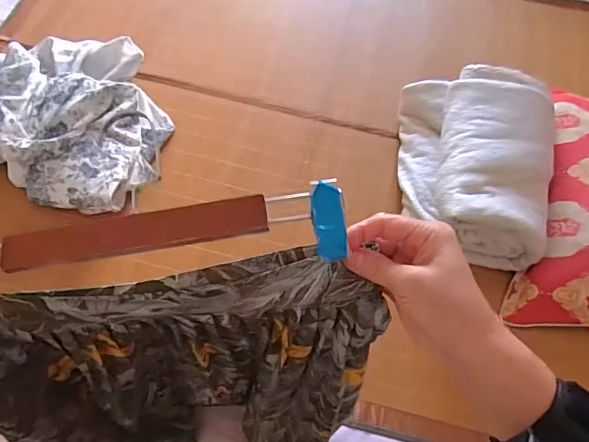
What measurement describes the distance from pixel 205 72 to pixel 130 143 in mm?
335

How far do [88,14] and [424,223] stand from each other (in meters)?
1.371

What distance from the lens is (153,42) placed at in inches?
50.85

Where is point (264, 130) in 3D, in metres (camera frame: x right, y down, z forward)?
(-0.079, -0.238, 1.214)

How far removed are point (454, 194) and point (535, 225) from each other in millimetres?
189

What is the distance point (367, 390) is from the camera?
37.26 inches

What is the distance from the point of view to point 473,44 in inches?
57.50

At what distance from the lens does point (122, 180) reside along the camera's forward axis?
100.5 cm

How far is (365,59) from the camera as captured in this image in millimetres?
1395

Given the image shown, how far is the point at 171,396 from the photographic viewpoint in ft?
2.808

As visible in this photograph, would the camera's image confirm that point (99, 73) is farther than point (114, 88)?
Yes

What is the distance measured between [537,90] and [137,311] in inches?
42.06

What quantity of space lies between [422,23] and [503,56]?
27.0 cm

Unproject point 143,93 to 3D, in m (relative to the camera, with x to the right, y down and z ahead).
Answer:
(-0.390, -0.330, 1.175)

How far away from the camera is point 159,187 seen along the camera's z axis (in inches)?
40.59

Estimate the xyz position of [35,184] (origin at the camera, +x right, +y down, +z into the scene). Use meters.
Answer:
(-0.583, -0.082, 1.013)

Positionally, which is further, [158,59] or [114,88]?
[158,59]

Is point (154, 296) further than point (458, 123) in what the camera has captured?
No

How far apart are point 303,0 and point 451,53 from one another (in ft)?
1.601

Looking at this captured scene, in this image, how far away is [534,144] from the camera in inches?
42.11

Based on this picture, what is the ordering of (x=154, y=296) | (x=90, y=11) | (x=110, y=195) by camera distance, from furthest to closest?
1. (x=90, y=11)
2. (x=110, y=195)
3. (x=154, y=296)

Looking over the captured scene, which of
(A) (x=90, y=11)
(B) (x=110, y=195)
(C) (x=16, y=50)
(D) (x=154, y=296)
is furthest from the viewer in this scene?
(A) (x=90, y=11)

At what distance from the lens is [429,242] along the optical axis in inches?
13.32
